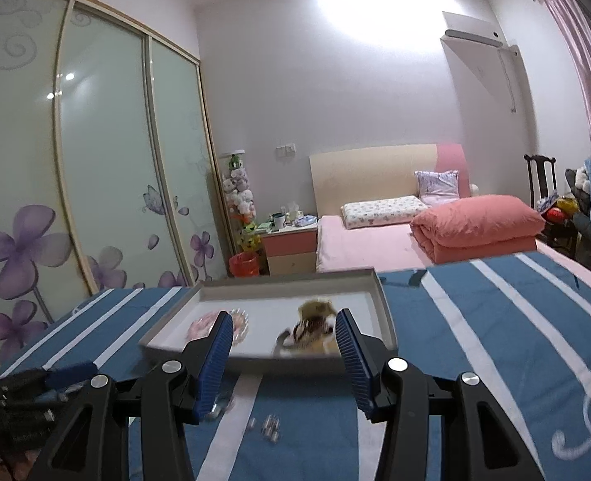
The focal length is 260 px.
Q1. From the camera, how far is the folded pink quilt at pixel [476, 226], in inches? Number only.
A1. 38

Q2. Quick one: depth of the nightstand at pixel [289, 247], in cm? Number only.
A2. 208

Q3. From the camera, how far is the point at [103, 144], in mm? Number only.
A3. 988

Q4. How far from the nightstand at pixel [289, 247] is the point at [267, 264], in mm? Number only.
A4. 303

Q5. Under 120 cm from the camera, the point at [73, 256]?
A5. Yep.

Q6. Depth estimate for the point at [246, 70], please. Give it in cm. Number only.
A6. 203

